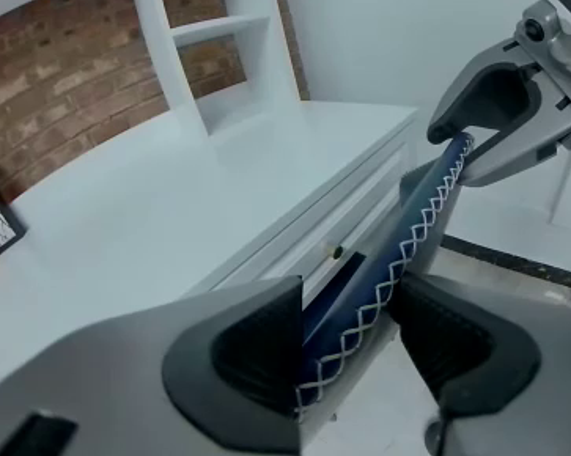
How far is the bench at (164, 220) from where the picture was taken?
33 centimetres.
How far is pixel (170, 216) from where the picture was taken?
34 centimetres.
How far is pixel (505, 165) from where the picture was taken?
11 centimetres.
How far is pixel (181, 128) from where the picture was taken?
60 centimetres.
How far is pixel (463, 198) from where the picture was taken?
71 centimetres.
